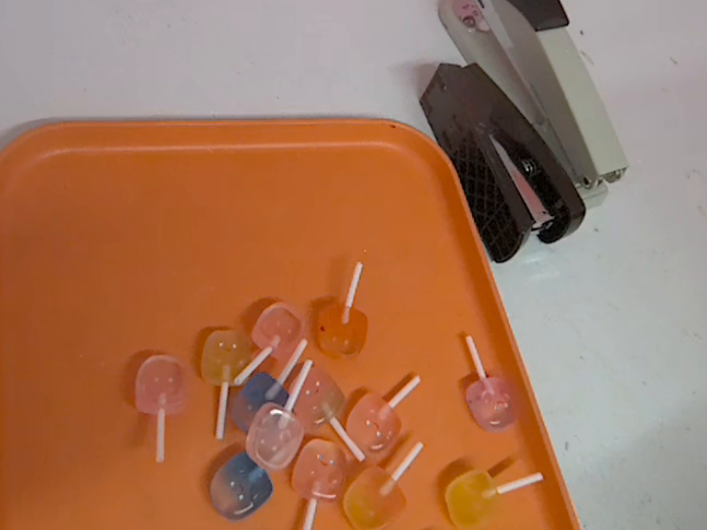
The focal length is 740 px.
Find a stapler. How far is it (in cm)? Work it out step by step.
Position in the image: (518, 116)
Edge pixels: (430, 126), (585, 62)
Apparent span = sqrt((585 - 430)**2 + (126 - 62)**2) = 168 px
Actual span ~ 9.2 cm
Distance from the camera = focal length * actual span / apparent span = 740 * 9.2 / 168 = 40.5 cm
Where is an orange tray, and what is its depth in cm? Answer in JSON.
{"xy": [146, 225], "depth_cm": 32.9}
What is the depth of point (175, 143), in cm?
35.3
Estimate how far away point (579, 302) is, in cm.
38.4
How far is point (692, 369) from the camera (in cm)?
38.4
